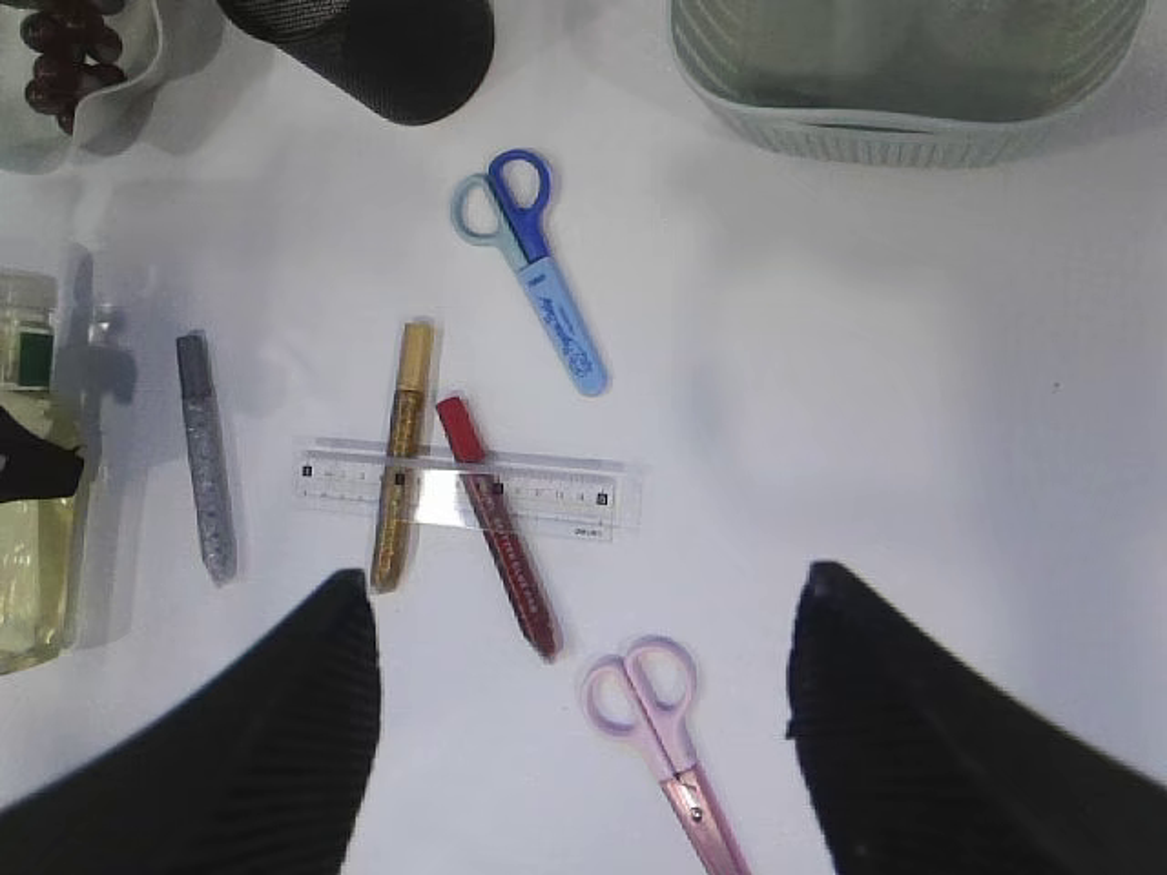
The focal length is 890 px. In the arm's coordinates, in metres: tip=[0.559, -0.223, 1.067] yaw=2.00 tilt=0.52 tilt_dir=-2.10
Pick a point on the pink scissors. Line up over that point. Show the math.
Pink scissors: pixel (659, 733)
Spot straight below the gripper: (768, 456)
Gap right in the image ≈ -0.047 m
Gap up in the image ≈ -0.120 m
Image right, in the arm's axes = (cos(yaw), sin(yaw)) = (cos(2.00), sin(2.00)) = (-0.416, 0.909)
Image up, in the arm's axes = (-sin(yaw), cos(yaw)) = (-0.909, -0.416)
Move = gap right × image right + gap up × image up = -0.047 × (-0.416, 0.909) + (-0.120) × (-0.909, -0.416) = (0.129, 0.007) m
Target = tip + move = (0.559, -0.223) + (0.129, 0.007) = (0.688, -0.216) m
Distance to move = √(0.129² + 0.007²) = 0.129 m
Lined up before the move (within 0.02 m)? 0.129 ≥ 0.02, so no
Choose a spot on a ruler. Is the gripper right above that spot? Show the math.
Ruler: pixel (586, 500)
Spot straight below the gripper: (768, 456)
Gap right in the image ≈ -0.082 m
Gap up in the image ≈ -0.021 m
Image right, in the arm's axes = (cos(yaw), sin(yaw)) = (cos(2.00), sin(2.00)) = (-0.416, 0.909)
Image up, in the arm's axes = (-sin(yaw), cos(yaw)) = (-0.909, -0.416)
Move = gap right × image right + gap up × image up = -0.082 × (-0.416, 0.909) + (-0.021) × (-0.909, -0.416) = (0.053, -0.066) m
Target = tip + move = (0.559, -0.223) + (0.053, -0.066) = (0.612, -0.289) m
Distance to move = √(0.053² + (-0.066)²) = 0.085 m
Lined up (within 0.02 m)? 0.085 ≥ 0.02, so no
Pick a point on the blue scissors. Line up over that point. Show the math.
Blue scissors: pixel (516, 236)
Spot straight below the gripper: (768, 456)
Gap right in the image ≈ -0.116 m
Gap up in the image ≈ 0.102 m
Image right, in the arm's axes = (cos(yaw), sin(yaw)) = (cos(2.00), sin(2.00)) = (-0.416, 0.909)
Image up, in the arm's axes = (-sin(yaw), cos(yaw)) = (-0.909, -0.416)
Move = gap right × image right + gap up × image up = -0.116 × (-0.416, 0.909) + 0.102 × (-0.909, -0.416) = (-0.044, -0.148) m
Target = tip + move = (0.559, -0.223) + (-0.044, -0.148) = (0.515, -0.371) m
Distance to move = √((-0.044)² + (-0.148)²) = 0.154 m
Lined up before the move (within 0.02 m)? 0.154 ≥ 0.02, so no
